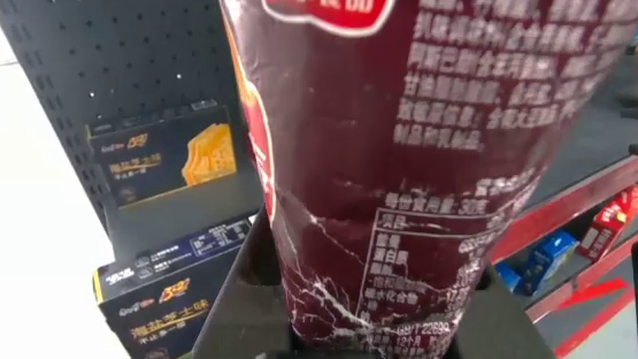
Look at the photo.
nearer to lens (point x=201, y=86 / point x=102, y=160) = Point x=102, y=160.
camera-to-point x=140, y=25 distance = 40.8 cm.
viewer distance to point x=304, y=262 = 6.4 cm.
